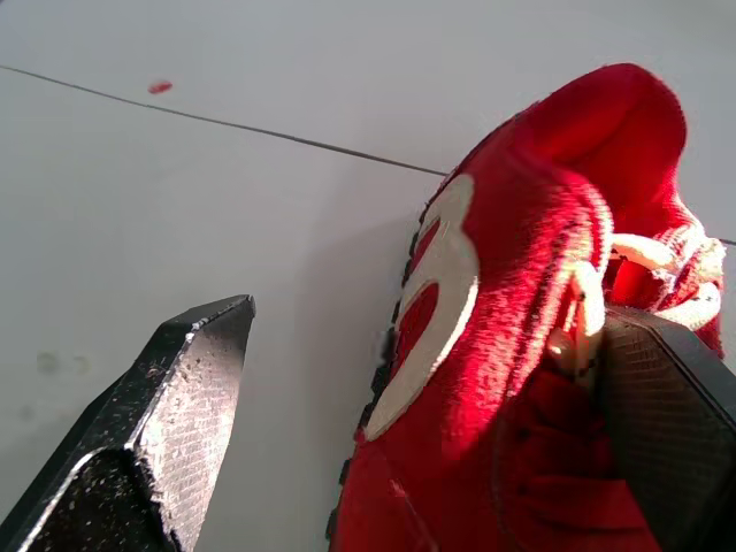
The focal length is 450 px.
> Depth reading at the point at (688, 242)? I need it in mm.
roughly 92mm
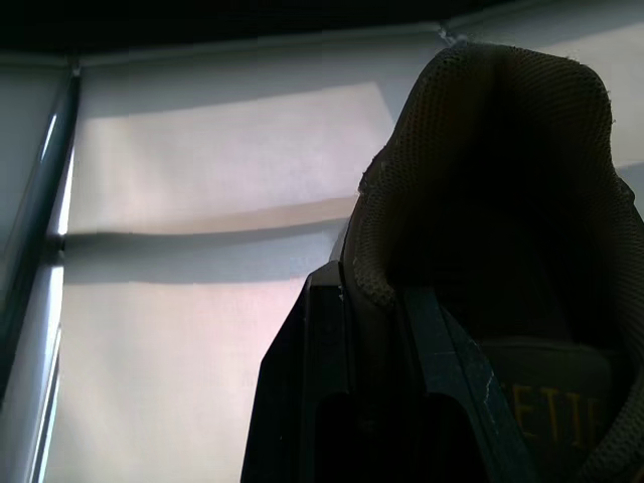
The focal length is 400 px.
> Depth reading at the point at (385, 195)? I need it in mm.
roughly 81mm
